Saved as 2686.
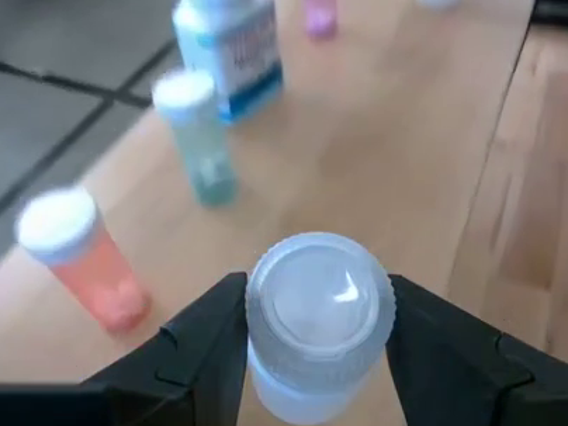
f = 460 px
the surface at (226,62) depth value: 234 millimetres.
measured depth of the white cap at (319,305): 95 millimetres.
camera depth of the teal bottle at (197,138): 193 millimetres.
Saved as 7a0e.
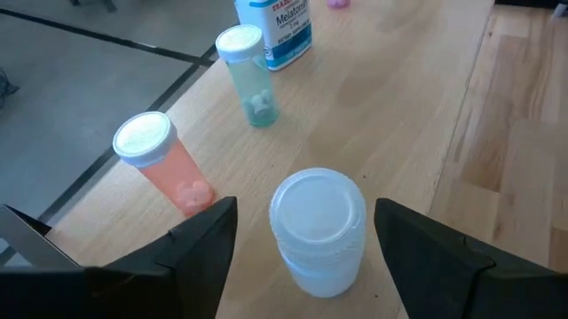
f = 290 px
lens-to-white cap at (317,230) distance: 89 millimetres.
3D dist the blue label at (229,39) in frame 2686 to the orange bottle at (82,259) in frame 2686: 134 millimetres.
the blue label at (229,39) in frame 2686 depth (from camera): 228 millimetres.
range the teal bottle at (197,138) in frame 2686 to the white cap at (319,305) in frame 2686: 119 millimetres.
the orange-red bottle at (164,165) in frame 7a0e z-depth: 129 millimetres.
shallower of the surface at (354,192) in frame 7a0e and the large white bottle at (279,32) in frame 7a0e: The surface at (354,192) in frame 7a0e.
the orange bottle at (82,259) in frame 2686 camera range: 151 millimetres.
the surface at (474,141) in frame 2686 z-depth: 234 millimetres.
